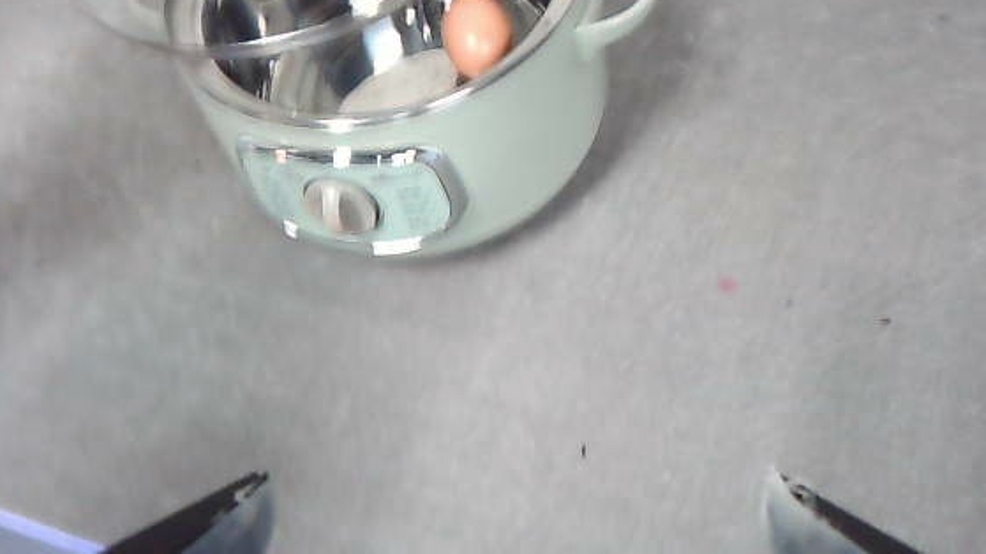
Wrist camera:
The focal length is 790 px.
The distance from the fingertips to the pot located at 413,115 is 28.8 centimeters.
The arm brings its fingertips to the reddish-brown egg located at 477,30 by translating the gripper 3.3 centimeters to the left, 7.2 centimeters up and 38.7 centimeters forward.
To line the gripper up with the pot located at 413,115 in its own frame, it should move 5.7 centimeters to the left and 3.5 centimeters up.
